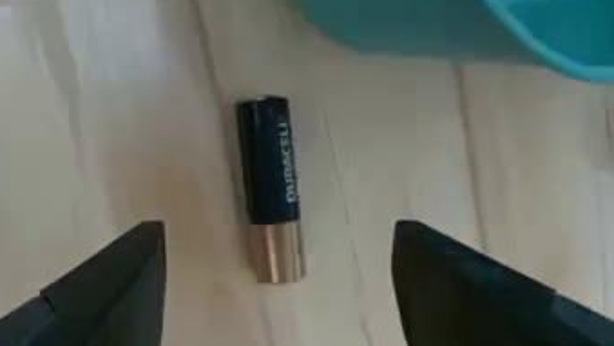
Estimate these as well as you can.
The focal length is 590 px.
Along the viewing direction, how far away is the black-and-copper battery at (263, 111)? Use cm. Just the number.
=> 15.0
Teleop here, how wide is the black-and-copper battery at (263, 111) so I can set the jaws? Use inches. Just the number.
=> 0.5
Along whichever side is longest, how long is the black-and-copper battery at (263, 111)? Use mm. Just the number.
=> 48
